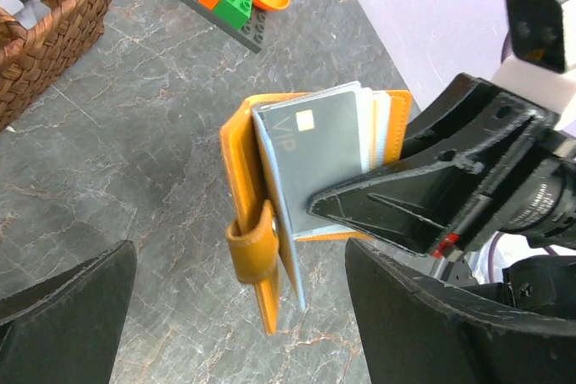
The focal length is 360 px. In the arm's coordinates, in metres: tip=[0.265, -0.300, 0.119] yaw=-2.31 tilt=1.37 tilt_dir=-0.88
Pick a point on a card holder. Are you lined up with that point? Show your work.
Card holder: pixel (252, 234)
Spot straight below the gripper: (239, 248)
Offset right in the image ≈ -0.004 m
Offset up in the image ≈ 0.000 m
Image right, in the arm's axes = (cos(yaw), sin(yaw)) = (cos(-2.31), sin(-2.31)) = (-0.674, -0.739)
Image up, in the arm's axes = (-sin(yaw), cos(yaw)) = (0.739, -0.674)
Move = offset right × image right + offset up × image up = -0.004 × (-0.674, -0.739) + 0.000 × (0.739, -0.674) = (0.003, 0.003) m
New position = tip + move = (0.265, -0.300) + (0.003, 0.003) = (0.268, -0.297) m
Length of the move = √(0.003² + 0.003²) = 0.004 m
Lined up (within 0.02 m)? 0.004 < 0.02, so yes
